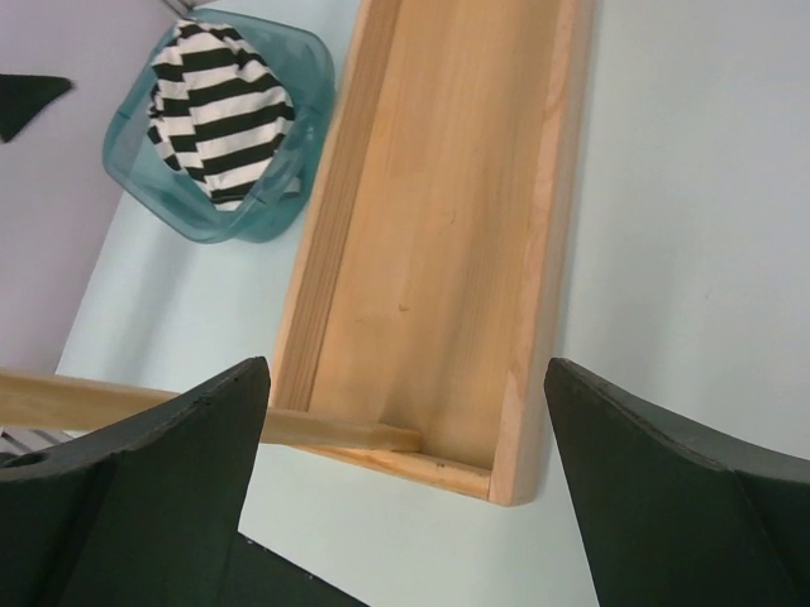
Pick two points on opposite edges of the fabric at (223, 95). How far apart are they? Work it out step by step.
Real size ≈ 17.3 cm
Edge pixels: (166, 162), (259, 55)
Size in the image = √((259 - 166)² + (162 - 55)²) = 142 px
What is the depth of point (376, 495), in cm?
41.8
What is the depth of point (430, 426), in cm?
40.4
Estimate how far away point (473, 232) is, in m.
0.435
